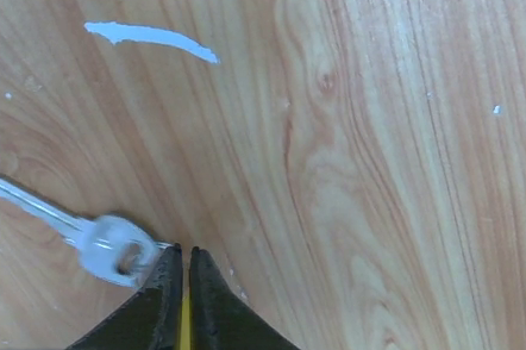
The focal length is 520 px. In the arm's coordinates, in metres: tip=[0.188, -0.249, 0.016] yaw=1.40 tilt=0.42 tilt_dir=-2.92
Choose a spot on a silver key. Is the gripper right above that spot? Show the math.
Silver key: at (117, 248)
Going straight down, the gripper lands at: (190, 243)
Error right in the image ≈ -0.023 m
Error up in the image ≈ -0.004 m
Image right, in the arm's axes = (cos(yaw), sin(yaw)) = (cos(1.40), sin(1.40)) = (0.170, 0.985)
Image up, in the arm's axes = (-sin(yaw), cos(yaw)) = (-0.985, 0.170)
Move = error right × image right + error up × image up = -0.023 × (0.170, 0.985) + (-0.004) × (-0.985, 0.170) = (0.000, -0.023) m
New position = tip + move = (0.188, -0.249) + (0.000, -0.023) = (0.188, -0.272) m
Length of the move = √(0.000² + (-0.023)²) = 0.023 m
Lined up (within 0.02 m)? 0.023 ≥ 0.02, so no
